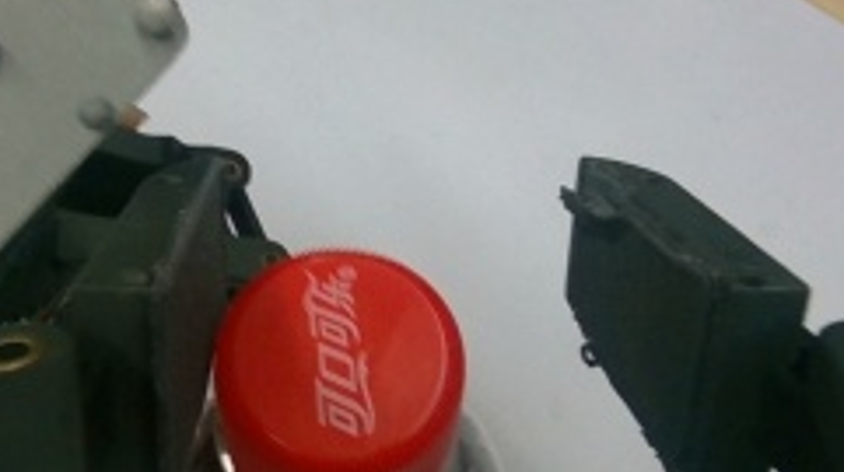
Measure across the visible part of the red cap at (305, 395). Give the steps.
Real span ≈ 2.6 cm
Opposite edges: (218, 395), (460, 395)
Span in the image = 460 − 218 = 242 px
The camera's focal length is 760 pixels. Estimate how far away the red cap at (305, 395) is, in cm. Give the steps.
Depth = focal length × real span / span in the image = 760 × 2.6 / 242 = 8.2 cm
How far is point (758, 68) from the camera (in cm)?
37.7
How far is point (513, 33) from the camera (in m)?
0.40
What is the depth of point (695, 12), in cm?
40.2
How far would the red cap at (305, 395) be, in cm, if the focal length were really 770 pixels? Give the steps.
Depth = focal length × real span / span in the image = 770 × 2.6 / 242 = 8.3 cm
